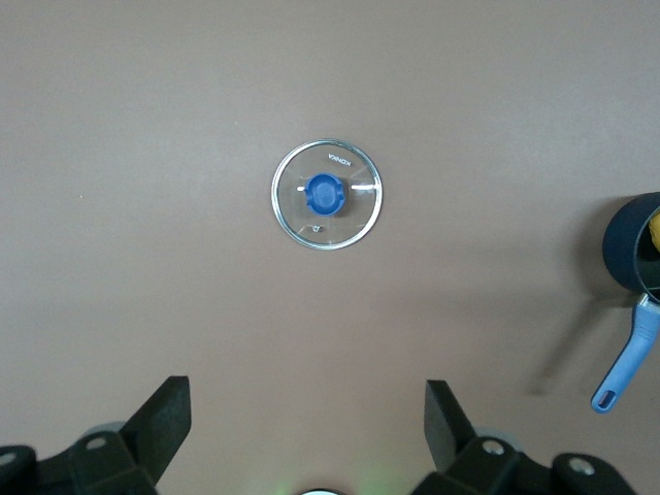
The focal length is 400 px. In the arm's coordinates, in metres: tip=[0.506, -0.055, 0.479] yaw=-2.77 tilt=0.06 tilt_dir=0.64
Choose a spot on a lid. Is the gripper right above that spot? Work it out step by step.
Lid: at (326, 195)
Where the gripper would land: (344, 259)
Offset right in the image ≈ -0.023 m
Offset up in the image ≈ 0.100 m
Image right, in the arm's axes = (cos(yaw), sin(yaw)) = (cos(-2.77), sin(-2.77)) = (-0.932, -0.363)
Image up, in the arm's axes = (-sin(yaw), cos(yaw)) = (0.363, -0.932)
Move = offset right × image right + offset up × image up = -0.023 × (-0.932, -0.363) + 0.100 × (0.363, -0.932) = (0.058, -0.085) m
Target = tip + move = (0.506, -0.055) + (0.058, -0.085) = (0.564, -0.140) m
Distance to move = √(0.058² + (-0.085)²) = 0.103 m
Lined up (within 0.02 m)? 0.103 ≥ 0.02, so no
